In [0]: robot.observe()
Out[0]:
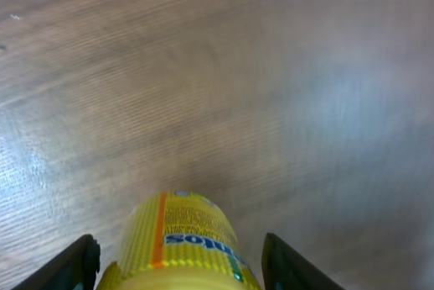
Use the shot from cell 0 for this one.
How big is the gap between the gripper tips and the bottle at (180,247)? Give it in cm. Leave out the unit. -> 1.7
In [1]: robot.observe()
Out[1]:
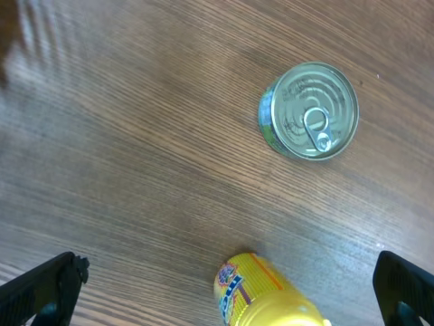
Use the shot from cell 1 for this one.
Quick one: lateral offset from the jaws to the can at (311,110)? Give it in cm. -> right: 6.5
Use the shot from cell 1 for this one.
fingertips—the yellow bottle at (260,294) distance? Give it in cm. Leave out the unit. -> 10.3
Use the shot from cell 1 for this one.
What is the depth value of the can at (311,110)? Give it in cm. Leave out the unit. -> 22.9
